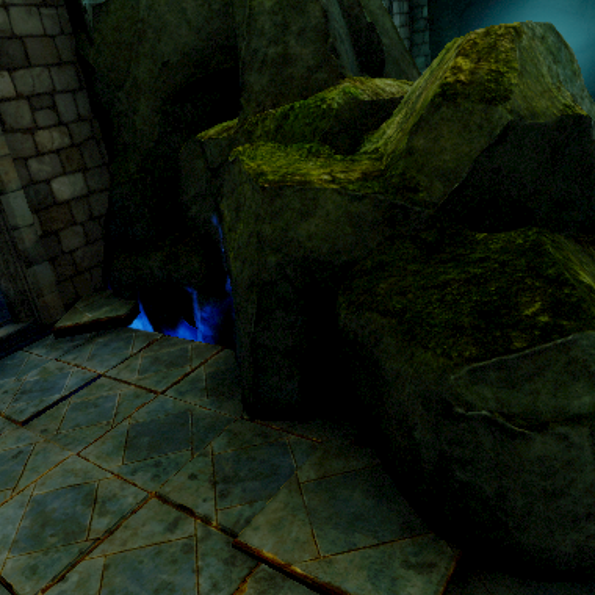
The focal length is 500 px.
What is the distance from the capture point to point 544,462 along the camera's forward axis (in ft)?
7.43

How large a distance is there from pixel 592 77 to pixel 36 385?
2381 cm

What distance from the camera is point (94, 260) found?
6802 millimetres

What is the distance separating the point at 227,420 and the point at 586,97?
3.40m

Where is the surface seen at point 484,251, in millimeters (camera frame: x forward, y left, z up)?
(2951, -994, 249)

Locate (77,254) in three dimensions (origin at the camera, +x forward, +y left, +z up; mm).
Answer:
(6566, 3065, 595)

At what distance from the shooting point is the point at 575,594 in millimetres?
2368

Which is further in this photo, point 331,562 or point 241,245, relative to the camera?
point 241,245

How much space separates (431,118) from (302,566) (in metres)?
2.70

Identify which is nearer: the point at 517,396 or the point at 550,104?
the point at 517,396

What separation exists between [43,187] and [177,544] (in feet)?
16.6

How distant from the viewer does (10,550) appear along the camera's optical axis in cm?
282

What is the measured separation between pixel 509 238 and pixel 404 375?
1039 mm

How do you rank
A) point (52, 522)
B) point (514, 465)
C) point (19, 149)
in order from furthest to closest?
point (19, 149) > point (52, 522) > point (514, 465)

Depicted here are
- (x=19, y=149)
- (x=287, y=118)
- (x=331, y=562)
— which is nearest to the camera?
(x=331, y=562)

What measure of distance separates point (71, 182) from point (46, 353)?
2353 mm

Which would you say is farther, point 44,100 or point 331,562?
point 44,100

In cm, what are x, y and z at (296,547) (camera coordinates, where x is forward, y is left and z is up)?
(263, 2, -131)

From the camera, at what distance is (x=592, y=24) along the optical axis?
20133 millimetres

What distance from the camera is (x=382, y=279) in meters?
3.01

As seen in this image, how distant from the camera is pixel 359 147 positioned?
4.36 metres

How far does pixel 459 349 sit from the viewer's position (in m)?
2.35

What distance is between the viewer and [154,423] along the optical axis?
155 inches
